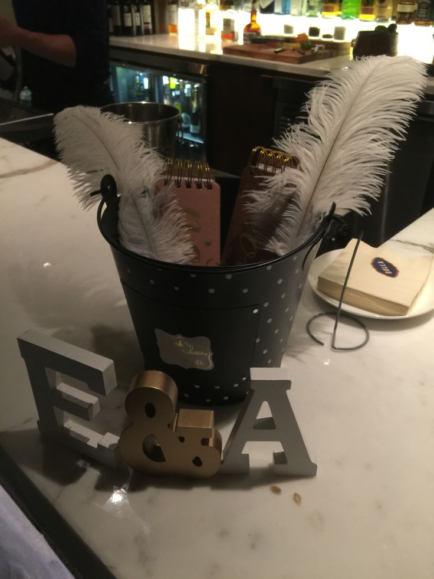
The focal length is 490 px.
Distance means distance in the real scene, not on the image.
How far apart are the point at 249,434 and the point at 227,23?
10.3ft

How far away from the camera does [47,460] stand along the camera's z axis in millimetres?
491

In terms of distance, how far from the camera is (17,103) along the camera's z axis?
181cm

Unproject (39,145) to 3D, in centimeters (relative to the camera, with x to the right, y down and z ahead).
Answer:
(-63, -51, 171)

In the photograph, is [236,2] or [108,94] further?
[236,2]

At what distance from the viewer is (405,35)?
2701mm

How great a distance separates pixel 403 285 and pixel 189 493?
0.42 metres

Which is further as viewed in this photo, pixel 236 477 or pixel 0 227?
pixel 0 227

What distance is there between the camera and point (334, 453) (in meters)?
0.50

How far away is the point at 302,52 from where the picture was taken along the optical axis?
2438 mm

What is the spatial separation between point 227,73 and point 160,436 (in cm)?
257

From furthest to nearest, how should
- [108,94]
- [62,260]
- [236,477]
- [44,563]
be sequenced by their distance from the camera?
[108,94]
[62,260]
[236,477]
[44,563]

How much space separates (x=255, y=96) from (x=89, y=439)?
241 centimetres

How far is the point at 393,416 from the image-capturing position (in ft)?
1.76

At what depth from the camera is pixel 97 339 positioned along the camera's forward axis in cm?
66

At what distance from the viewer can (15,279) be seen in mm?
788

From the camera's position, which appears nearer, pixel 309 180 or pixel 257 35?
pixel 309 180

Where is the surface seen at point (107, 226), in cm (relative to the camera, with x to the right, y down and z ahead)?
(-11, -6, 50)

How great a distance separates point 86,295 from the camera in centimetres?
75

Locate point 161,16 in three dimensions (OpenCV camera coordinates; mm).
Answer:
(-384, -1897, 3381)

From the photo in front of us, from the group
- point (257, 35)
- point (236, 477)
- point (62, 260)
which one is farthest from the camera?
point (257, 35)

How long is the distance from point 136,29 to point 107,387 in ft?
11.0

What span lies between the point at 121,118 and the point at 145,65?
271 centimetres
